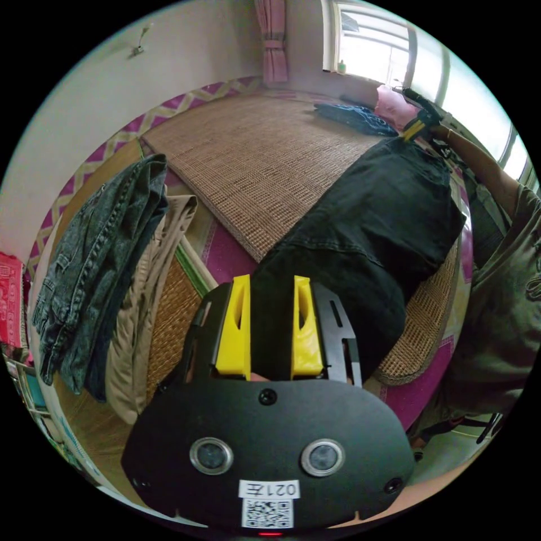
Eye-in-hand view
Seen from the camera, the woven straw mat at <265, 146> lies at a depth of 0.377 m.
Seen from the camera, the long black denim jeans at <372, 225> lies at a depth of 0.242 m.
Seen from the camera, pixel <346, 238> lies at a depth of 0.236 m.
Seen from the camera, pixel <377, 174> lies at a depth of 0.299 m.
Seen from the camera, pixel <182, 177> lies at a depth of 0.338 m.
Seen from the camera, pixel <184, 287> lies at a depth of 0.221 m.
